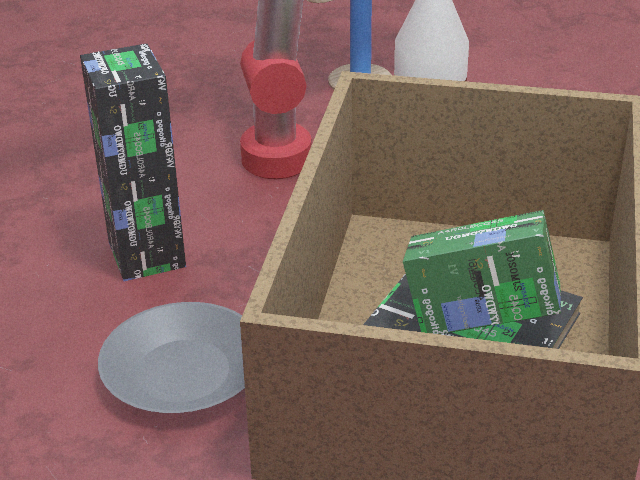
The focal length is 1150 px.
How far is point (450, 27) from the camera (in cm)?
114.3
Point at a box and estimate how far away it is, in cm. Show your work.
Position in the image: (135, 159)
Edges: (120, 48), (154, 273)
Size in the image = √((154 - 120)² + (273 - 48)²) = 228 px
Actual size ≈ 23.2 cm
Depth = focal length × actual size / size in the image = 1150 × 23.2 / 228 = 117.0 cm
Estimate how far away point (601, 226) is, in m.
1.192
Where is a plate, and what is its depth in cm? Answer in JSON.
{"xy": [175, 358], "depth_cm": 106.3}
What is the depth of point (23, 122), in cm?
142.8
